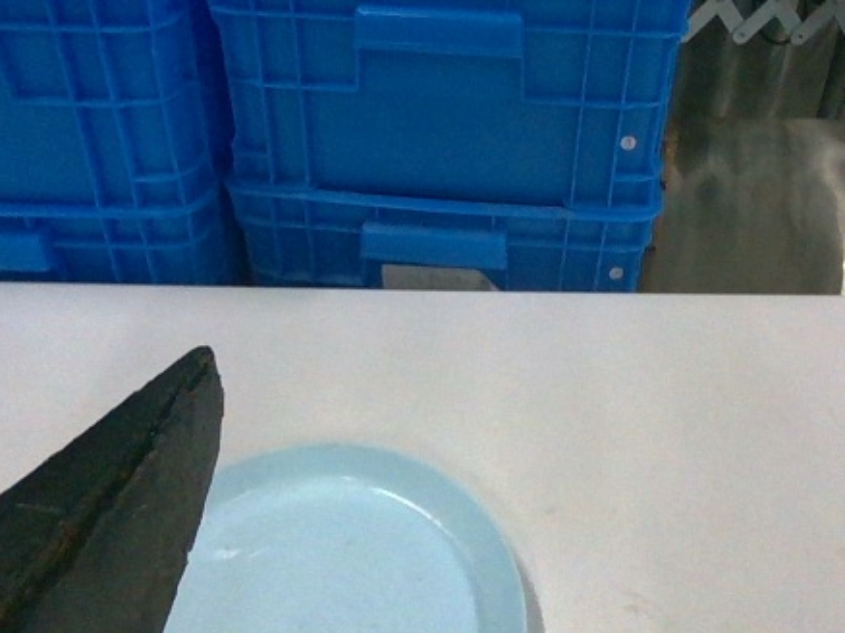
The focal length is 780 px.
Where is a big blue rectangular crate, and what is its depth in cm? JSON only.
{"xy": [315, 236], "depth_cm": 56.9}
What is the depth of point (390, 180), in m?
0.547
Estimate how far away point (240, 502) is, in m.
0.377
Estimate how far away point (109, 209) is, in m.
0.518
